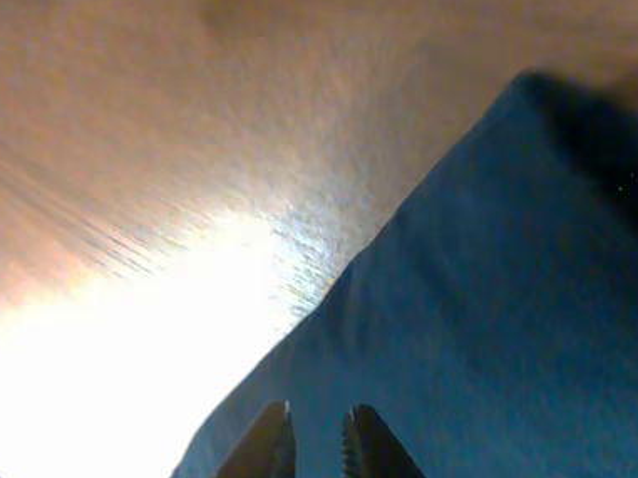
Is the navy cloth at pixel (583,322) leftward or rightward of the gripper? Right
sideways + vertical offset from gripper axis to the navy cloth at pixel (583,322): Right 8.2 cm / down 2.4 cm
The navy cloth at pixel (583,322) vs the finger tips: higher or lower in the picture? Higher
